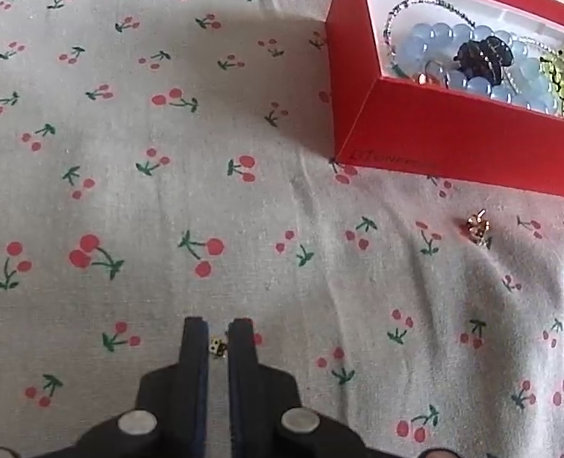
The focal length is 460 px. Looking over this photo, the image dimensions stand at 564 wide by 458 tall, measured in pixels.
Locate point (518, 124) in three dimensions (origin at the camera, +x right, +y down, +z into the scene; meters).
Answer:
(0.096, -0.041, 0.165)

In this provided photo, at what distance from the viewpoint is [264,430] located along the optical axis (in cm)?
7.9

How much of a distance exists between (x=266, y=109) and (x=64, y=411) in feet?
0.470

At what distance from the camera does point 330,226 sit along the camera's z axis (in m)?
0.175

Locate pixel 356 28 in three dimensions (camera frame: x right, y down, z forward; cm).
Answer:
(3.3, -8.2, 17.6)

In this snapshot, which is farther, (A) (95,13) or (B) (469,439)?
(A) (95,13)

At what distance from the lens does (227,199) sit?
0.169 meters

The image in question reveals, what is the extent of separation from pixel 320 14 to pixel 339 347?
17.6cm

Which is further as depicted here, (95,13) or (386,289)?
(95,13)

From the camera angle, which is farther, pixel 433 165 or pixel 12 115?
pixel 433 165

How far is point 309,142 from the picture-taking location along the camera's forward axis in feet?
0.636

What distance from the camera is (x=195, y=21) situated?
207 mm

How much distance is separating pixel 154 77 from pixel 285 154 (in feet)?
0.218

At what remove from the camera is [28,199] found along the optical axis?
0.149 m

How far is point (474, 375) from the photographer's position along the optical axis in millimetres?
159

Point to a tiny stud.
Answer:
(217,344)

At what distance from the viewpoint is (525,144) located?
17.7 centimetres

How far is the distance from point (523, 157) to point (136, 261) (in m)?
0.168
